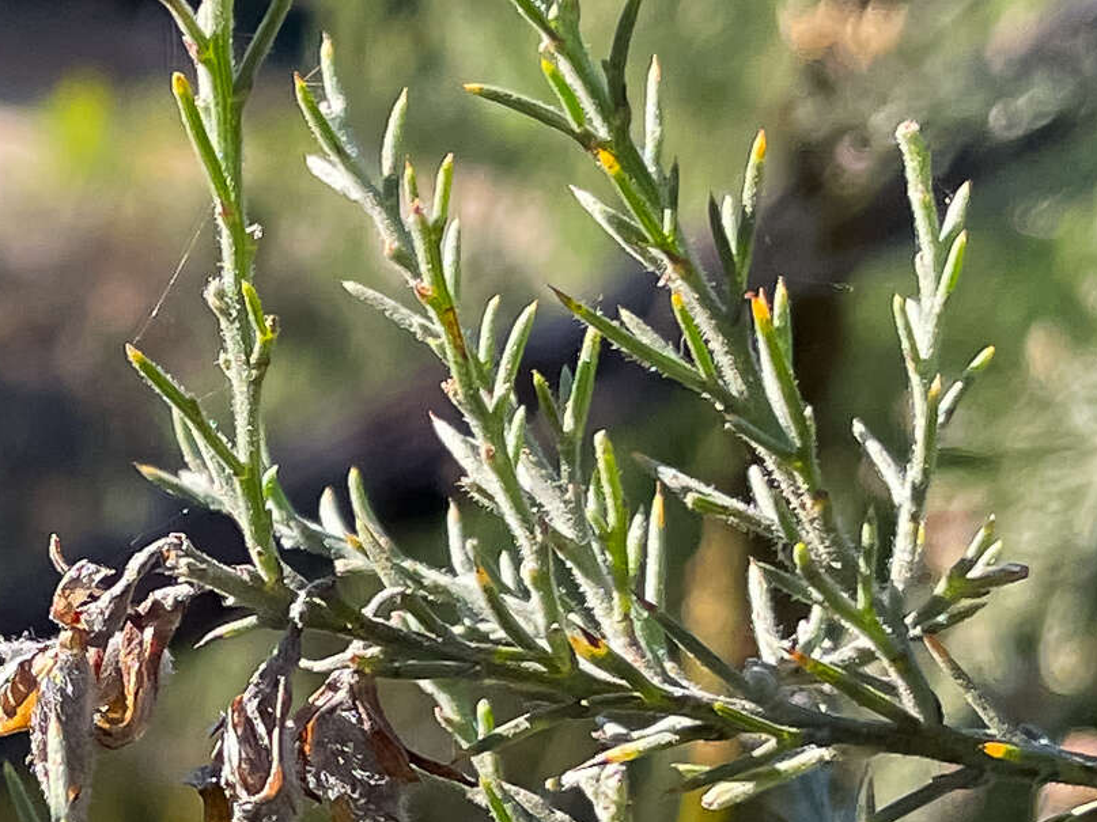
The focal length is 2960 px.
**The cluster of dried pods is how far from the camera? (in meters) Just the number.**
0.15

